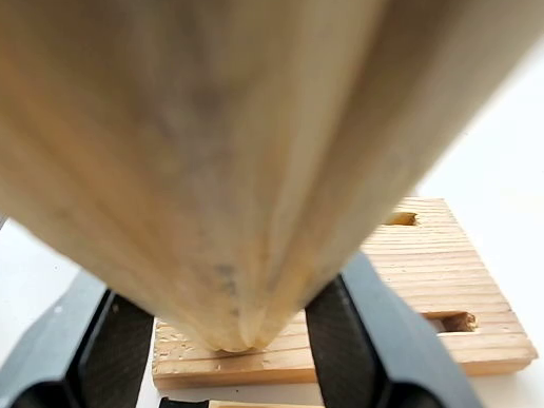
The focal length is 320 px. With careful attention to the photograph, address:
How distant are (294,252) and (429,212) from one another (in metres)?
0.180

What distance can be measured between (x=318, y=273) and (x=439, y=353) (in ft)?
0.081

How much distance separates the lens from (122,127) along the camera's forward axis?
4.0 centimetres

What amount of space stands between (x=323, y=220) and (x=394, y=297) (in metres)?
0.025

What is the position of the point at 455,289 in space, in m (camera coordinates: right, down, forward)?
(0.096, 0.045, 0.179)

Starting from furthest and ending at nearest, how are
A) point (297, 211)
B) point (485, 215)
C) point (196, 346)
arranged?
point (485, 215) → point (196, 346) → point (297, 211)

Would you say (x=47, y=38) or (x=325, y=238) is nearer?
(x=47, y=38)

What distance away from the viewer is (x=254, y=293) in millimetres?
70

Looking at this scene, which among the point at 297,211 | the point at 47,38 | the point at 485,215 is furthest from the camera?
the point at 485,215

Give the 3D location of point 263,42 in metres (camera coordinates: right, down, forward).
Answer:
(-0.001, -0.018, 0.037)

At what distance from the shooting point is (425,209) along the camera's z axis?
0.218 meters

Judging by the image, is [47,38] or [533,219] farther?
[533,219]

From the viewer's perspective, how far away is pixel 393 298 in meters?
0.067

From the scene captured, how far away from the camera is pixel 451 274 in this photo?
0.603 feet

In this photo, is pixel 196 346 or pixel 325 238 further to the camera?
pixel 196 346

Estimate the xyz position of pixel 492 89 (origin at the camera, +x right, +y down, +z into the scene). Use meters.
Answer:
(0.030, -0.016, 0.047)

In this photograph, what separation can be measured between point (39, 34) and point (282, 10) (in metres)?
0.027

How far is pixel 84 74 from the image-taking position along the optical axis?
0.120ft

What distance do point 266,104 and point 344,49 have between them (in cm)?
1.1

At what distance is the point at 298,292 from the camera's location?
0.242 ft

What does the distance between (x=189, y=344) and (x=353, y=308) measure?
10.5 cm

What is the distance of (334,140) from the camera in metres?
0.047

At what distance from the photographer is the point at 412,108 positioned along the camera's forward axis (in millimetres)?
45
